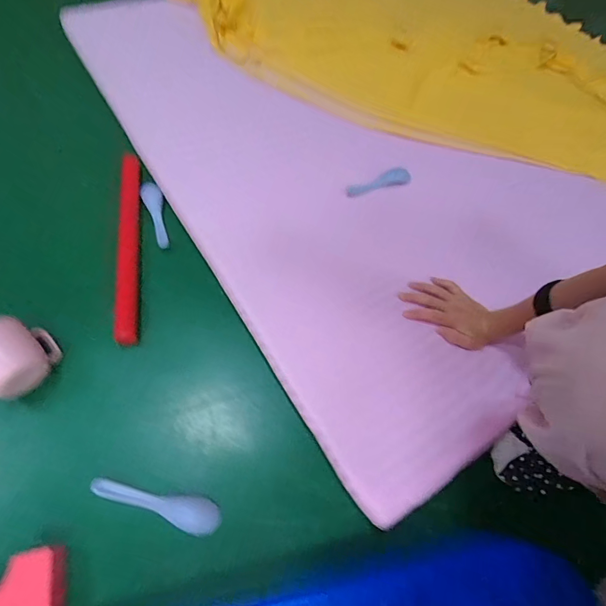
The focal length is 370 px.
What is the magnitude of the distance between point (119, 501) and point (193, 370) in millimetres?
175

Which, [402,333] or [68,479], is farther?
[402,333]

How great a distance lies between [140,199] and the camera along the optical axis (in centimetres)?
64.7

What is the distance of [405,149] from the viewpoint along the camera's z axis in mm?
771

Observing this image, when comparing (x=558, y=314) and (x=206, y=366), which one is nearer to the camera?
(x=558, y=314)

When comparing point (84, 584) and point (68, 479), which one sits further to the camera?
point (68, 479)

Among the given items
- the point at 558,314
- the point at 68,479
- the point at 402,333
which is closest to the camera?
the point at 558,314

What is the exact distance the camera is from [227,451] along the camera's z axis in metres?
0.48

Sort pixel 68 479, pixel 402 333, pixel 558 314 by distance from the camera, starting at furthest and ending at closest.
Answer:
pixel 402 333 → pixel 68 479 → pixel 558 314

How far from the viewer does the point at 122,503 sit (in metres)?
0.43

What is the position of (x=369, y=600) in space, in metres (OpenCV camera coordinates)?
(0.066, 0.297, 0.357)

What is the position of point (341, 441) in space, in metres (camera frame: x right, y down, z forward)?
(0.049, 0.174, 0.454)

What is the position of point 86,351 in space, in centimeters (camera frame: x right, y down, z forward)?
(-30.6, 7.0, 52.5)

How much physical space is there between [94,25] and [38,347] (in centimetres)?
75.3

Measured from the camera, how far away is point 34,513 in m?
0.42

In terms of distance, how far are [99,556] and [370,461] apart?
1.074 feet

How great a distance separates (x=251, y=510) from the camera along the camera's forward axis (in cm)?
44.3

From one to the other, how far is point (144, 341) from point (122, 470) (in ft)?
0.58

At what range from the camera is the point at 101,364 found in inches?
20.47

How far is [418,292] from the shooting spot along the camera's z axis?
579mm

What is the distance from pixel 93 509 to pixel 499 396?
1.735ft

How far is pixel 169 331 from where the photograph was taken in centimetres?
55.4

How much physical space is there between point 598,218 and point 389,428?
63.3 centimetres
